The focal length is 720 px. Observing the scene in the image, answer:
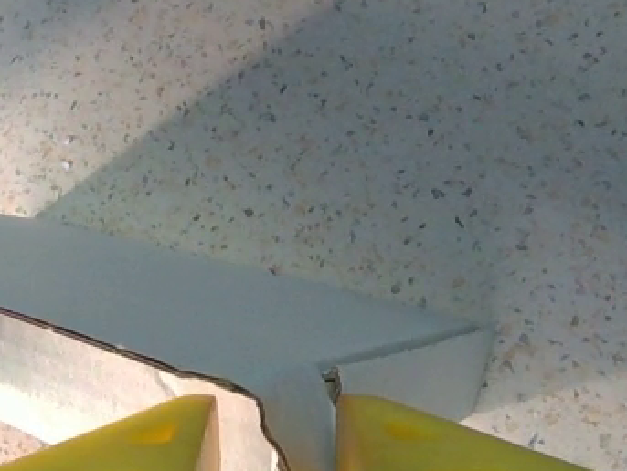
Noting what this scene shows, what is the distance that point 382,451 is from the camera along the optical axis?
7.6 cm

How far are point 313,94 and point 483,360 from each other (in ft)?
0.36

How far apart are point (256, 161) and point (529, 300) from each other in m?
0.11

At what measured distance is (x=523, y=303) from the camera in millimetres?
227

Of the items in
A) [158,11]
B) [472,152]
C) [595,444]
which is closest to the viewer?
[595,444]

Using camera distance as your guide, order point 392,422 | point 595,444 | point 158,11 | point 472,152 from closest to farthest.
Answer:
point 392,422
point 595,444
point 472,152
point 158,11

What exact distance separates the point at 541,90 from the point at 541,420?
0.10 metres

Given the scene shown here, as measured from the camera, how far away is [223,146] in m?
0.28

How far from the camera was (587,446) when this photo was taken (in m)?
0.22

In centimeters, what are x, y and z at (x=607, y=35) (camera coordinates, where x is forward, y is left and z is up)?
(22.4, -9.2, 6.3)

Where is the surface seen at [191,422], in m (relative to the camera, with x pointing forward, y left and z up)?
(0.082, 0.014, -0.021)

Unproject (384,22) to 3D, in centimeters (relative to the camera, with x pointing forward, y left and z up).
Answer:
(25.4, -2.6, 7.7)

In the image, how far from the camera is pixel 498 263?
23.1cm

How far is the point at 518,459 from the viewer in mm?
75

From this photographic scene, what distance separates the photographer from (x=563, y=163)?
0.23 m

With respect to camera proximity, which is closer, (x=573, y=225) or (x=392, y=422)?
(x=392, y=422)

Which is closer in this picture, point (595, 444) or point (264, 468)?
point (264, 468)

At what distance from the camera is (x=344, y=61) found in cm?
25.8

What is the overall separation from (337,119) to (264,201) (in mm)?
41

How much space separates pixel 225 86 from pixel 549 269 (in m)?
0.14

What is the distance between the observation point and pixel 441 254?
23.9 centimetres

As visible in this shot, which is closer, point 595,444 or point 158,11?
point 595,444

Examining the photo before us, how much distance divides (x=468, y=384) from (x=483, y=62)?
0.10 meters
